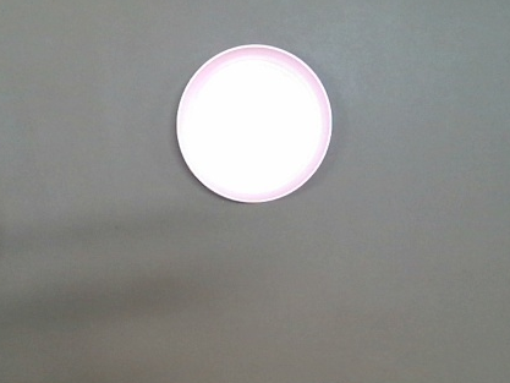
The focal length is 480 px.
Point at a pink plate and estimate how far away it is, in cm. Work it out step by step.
Pixel: (253, 116)
Opposite edges: (254, 45), (254, 201)
Size in pixels = 201 - 45 = 156 px
Physical size ≈ 19.4 cm
Distance from the camera = focal length × physical size / size in pixels = 480 × 19.4 / 156 = 59.7 cm
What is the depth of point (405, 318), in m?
0.649
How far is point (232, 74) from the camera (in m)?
0.595
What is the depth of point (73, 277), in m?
0.652
